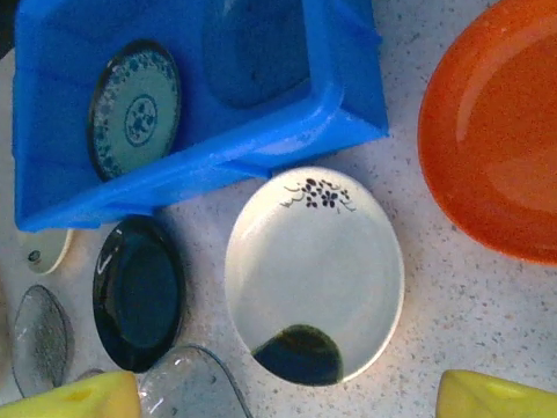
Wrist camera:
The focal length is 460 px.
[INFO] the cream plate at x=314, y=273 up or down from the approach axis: down
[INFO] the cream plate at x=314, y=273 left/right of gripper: right
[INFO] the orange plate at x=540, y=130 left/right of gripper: right
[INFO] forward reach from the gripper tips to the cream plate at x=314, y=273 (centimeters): 21.4
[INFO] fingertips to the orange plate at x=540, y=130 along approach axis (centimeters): 17.3
